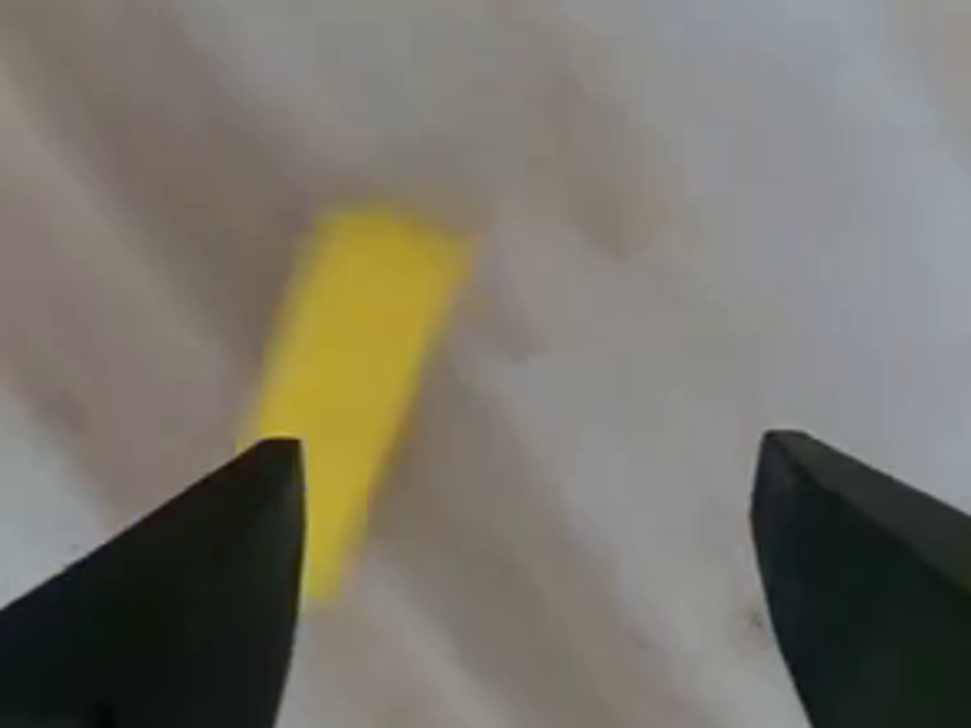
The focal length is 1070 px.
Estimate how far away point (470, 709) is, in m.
0.220
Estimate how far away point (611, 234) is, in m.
0.184
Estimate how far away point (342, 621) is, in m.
0.218
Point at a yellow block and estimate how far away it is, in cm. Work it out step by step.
Location: (388, 263)
Edge pixels: (266, 372), (403, 427)
Size in pixels = sqrt((403 - 266)^2 + (427 - 372)^2) = 148 px
Physical size: about 2.6 cm
Distance = focal length * physical size / size in pixels = 1070 * 2.6 / 148 = 18.8 cm
